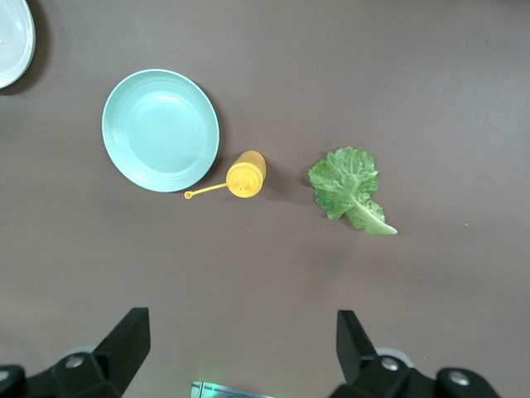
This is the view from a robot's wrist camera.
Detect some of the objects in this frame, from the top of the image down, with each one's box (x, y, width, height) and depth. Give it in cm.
1. turquoise plate: [102, 70, 117, 122], 54.5 cm
2. green lettuce leaf: [309, 147, 88, 88], 53.3 cm
3. yellow plastic bottle: [185, 151, 82, 48], 41.0 cm

